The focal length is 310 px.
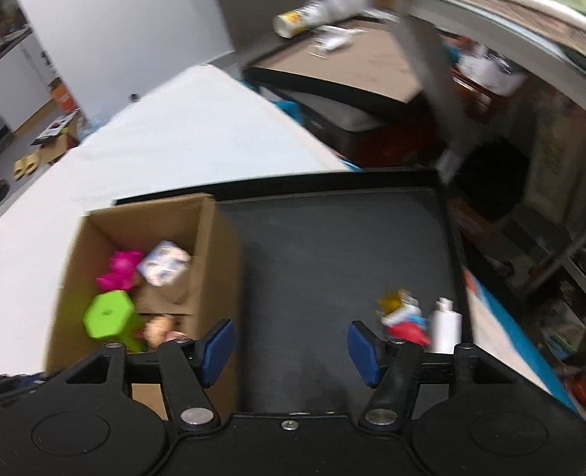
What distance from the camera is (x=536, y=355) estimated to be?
9.18 inches

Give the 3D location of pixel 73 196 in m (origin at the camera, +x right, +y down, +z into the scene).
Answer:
(-0.398, -0.080, 0.465)

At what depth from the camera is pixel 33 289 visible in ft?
1.215

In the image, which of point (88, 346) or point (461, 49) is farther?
point (461, 49)

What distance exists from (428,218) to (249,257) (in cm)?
19.9

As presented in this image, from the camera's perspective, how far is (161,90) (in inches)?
23.10

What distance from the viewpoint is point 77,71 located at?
105.8 cm

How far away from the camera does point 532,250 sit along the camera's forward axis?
0.716m

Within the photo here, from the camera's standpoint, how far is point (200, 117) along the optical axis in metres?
0.498

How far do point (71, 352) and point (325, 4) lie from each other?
861mm

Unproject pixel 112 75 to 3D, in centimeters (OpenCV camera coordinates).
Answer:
(-87.3, -80.4, 118.9)

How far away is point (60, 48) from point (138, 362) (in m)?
1.586

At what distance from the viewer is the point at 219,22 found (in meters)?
1.314

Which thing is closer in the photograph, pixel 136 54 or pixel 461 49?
pixel 461 49

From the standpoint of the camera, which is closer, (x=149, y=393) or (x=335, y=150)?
(x=149, y=393)

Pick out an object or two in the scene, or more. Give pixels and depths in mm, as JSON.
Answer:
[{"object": "box", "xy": [214, 260], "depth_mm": 238}, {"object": "bare tray floor", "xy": [323, 268], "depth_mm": 313}, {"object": "white block", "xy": [445, 325], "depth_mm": 234}]

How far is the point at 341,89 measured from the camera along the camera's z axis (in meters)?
0.454

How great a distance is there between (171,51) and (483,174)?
1486 mm
